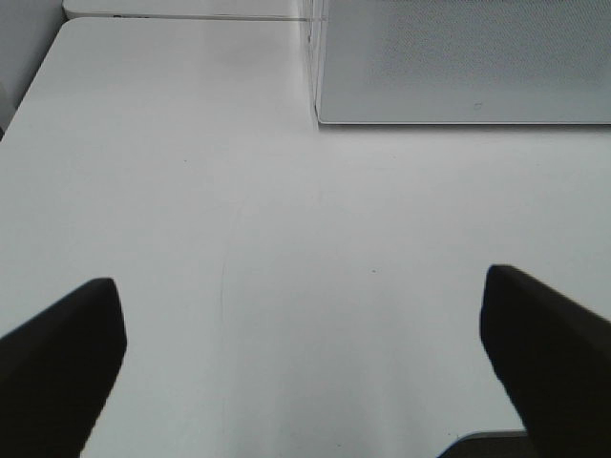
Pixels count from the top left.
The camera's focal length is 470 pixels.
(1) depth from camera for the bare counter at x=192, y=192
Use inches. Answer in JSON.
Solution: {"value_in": 19.0}
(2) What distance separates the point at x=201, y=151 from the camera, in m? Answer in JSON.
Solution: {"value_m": 0.523}
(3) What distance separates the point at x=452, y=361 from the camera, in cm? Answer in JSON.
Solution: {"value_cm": 38.2}
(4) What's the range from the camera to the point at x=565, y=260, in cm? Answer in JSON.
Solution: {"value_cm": 45.0}
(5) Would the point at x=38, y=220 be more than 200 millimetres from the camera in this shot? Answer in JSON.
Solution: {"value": true}
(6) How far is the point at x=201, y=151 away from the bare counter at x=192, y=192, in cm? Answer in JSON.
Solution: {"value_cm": 6.1}
